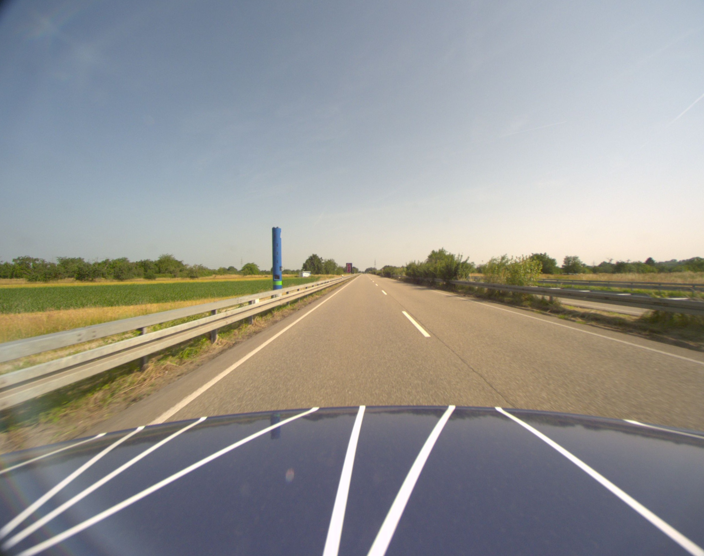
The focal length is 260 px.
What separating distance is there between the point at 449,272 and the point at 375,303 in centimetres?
1045

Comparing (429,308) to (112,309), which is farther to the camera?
(112,309)

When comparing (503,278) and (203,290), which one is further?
(203,290)

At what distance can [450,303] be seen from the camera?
12.5 m

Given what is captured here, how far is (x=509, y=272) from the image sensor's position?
1243 cm

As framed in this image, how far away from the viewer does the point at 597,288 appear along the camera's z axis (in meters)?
23.8

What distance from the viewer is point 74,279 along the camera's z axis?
8328 centimetres

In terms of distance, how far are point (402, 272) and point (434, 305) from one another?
38.1 meters

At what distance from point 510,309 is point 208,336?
10792 millimetres

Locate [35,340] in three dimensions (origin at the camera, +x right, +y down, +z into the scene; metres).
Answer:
(-11.53, 2.29, 10.26)

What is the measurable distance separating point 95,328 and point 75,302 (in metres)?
20.7

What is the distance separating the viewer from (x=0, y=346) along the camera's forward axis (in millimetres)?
9390

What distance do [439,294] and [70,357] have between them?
16.2m

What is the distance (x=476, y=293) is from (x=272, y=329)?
1316 centimetres

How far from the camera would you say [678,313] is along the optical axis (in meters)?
5.49

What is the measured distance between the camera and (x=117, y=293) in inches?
1523

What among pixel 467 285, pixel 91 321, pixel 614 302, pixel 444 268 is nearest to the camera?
pixel 614 302

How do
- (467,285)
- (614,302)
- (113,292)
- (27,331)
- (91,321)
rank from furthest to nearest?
(113,292) → (467,285) → (91,321) → (27,331) → (614,302)

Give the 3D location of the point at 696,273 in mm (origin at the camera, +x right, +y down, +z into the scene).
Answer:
(48561, -706, 35038)

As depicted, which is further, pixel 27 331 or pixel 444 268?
pixel 444 268

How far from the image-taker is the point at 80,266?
273ft

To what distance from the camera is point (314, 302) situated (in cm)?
1617

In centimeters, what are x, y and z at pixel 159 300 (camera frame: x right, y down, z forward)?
(-2029, 230, 2900)
